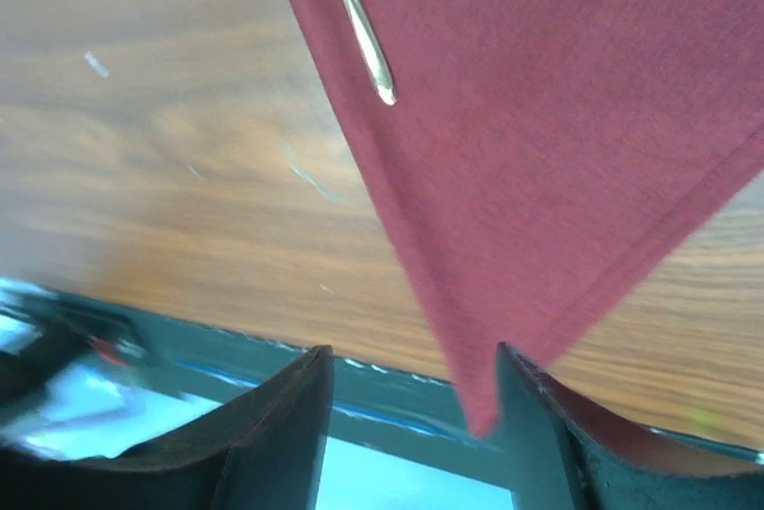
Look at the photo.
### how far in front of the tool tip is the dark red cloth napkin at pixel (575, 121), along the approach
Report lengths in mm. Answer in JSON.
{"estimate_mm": 127}

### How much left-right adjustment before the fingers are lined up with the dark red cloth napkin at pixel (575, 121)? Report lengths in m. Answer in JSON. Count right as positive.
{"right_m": 0.075}

